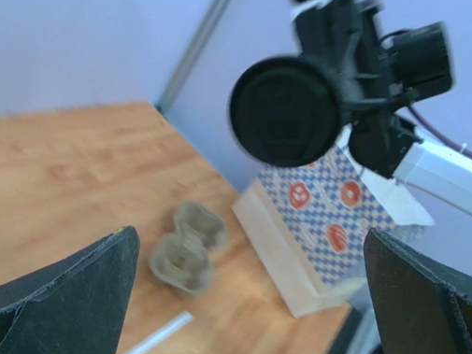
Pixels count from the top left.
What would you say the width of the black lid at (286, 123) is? 8.2 cm
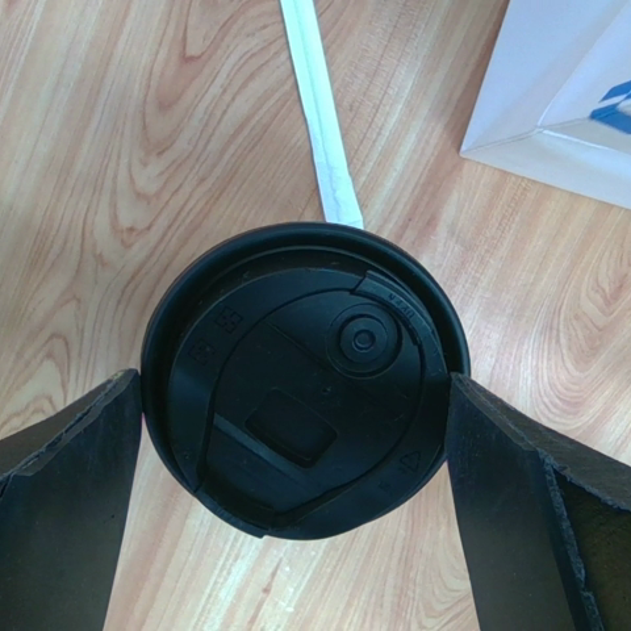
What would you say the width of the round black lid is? 8.4 cm
